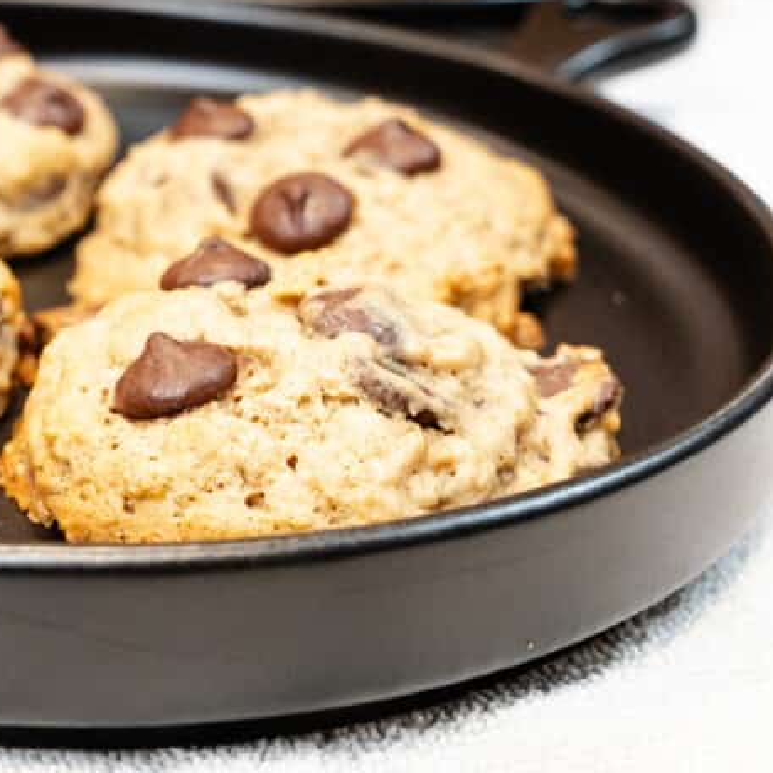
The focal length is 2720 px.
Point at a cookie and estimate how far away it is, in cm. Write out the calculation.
Position in the image: (292, 416)
Edges: (12, 437), (618, 401)
Size in the image = √((618 - 12)² + (437 - 401)²) = 607 px
Physical size ≈ 6.9 cm
Distance = focal length × physical size / size in the image = 2720 × 6.9 / 607 = 30.9 cm
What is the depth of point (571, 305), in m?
0.377
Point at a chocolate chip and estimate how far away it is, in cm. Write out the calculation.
Position in the image: (174, 378)
Edges: (113, 398), (233, 357)
Size in the image = √((233 - 113)² + (398 - 357)²) = 127 px
Physical size ≈ 1.4 cm
Distance = focal length × physical size / size in the image = 2720 × 1.4 / 127 = 30.0 cm
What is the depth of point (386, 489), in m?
0.298
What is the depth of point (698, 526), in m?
0.297
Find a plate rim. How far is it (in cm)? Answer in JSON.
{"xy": [47, 556], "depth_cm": 26.9}
